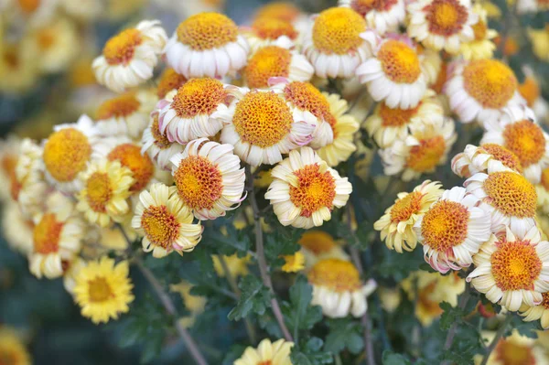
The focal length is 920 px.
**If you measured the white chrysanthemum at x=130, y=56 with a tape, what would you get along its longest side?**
48 mm.

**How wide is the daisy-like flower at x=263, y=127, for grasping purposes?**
39 mm.

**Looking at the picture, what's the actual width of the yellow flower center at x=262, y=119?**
29 mm.

